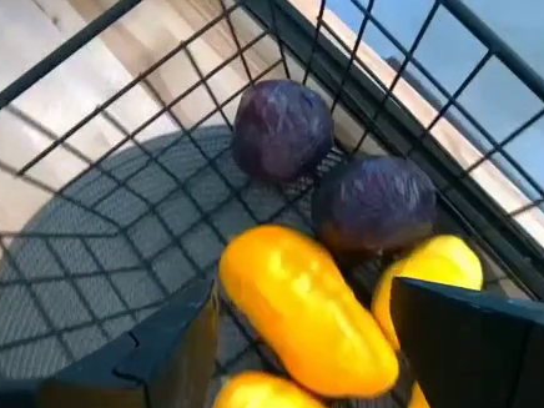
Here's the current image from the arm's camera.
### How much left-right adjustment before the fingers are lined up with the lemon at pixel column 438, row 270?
right by 7.7 cm

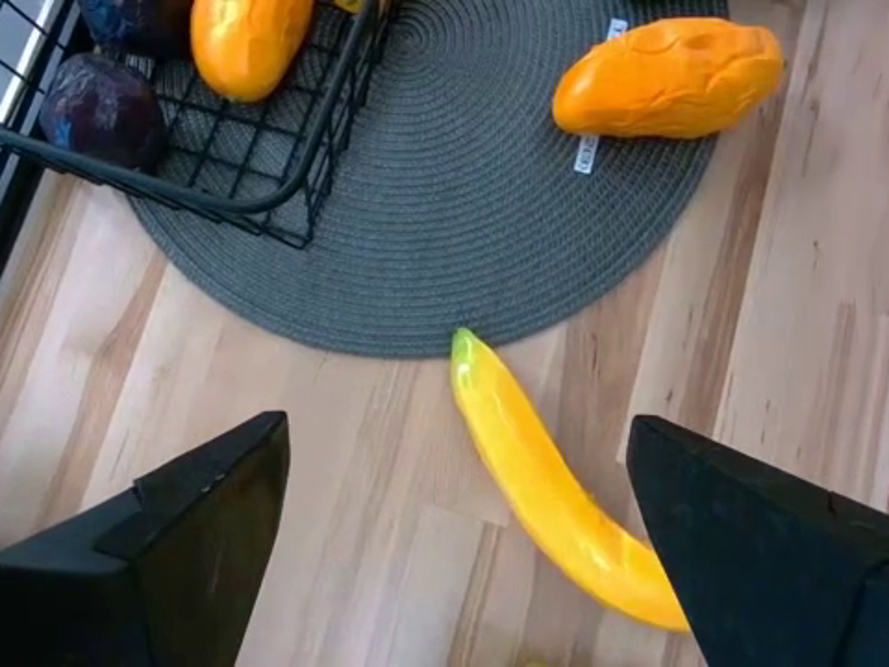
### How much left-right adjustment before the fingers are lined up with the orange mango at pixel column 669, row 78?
right by 11.1 cm

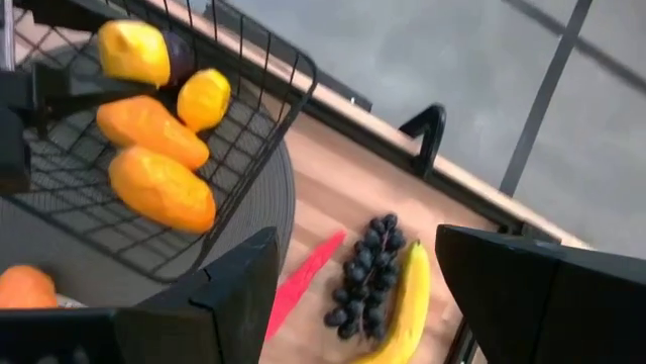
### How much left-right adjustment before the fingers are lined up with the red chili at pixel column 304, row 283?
left by 4.0 cm

